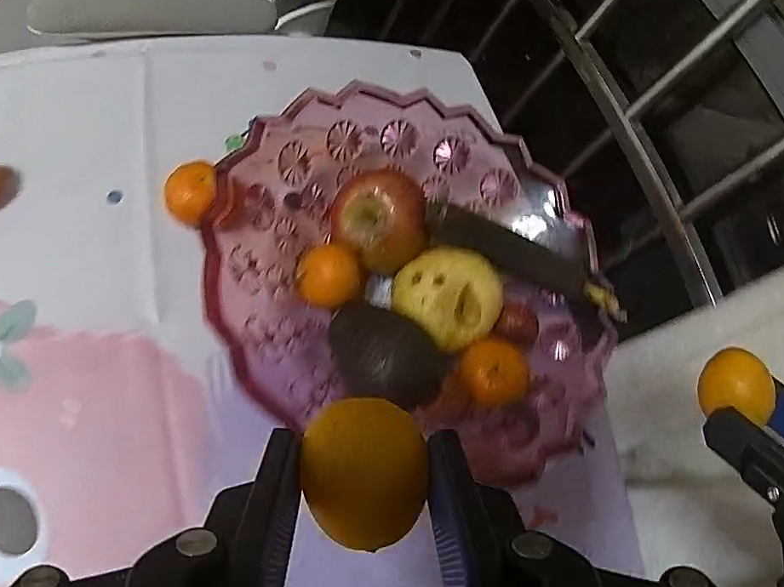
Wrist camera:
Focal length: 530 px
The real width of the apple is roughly 6.3 centimeters.
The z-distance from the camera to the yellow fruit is 31.0 centimeters.
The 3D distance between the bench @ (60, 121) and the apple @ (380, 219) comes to 25.5 centimeters.
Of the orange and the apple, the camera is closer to the orange.
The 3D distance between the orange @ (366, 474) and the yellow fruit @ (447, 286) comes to 21.4 centimeters.
